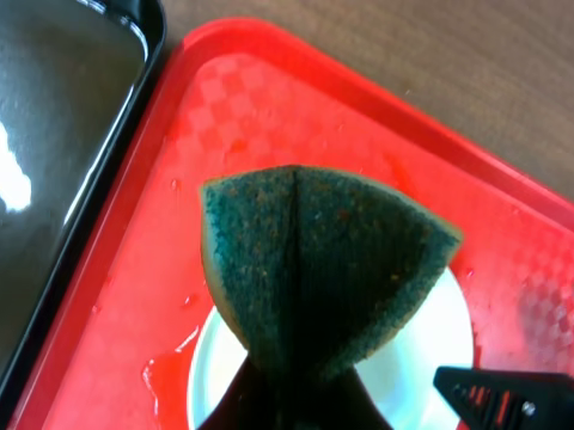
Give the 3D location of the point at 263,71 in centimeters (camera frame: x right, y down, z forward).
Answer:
(-1.4, -8.6, 23.1)

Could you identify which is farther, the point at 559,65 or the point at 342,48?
the point at 559,65

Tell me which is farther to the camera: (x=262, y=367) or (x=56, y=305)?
(x=56, y=305)

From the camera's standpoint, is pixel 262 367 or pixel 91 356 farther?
pixel 91 356

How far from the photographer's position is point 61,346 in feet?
0.654

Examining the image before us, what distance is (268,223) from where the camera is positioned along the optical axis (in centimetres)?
7.6

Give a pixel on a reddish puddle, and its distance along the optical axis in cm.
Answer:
(162,370), 21.6 cm

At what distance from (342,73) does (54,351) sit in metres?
0.219

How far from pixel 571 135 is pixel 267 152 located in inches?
10.58

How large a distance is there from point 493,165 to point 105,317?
26.9 centimetres

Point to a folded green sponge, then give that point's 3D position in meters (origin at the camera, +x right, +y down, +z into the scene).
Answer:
[317, 269], at (0.006, 0.010, 0.074)

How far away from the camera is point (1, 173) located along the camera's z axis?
19.0cm

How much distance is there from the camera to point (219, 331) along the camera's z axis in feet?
0.732

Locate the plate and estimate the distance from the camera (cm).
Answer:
[443,348], 27.2 cm

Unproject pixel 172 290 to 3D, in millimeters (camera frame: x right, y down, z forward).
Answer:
(-63, 42, 217)

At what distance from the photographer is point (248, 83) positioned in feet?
0.750

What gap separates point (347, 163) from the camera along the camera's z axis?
249 mm

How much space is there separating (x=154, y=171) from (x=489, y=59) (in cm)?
25.8

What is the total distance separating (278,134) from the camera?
235 millimetres

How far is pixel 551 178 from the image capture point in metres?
0.312
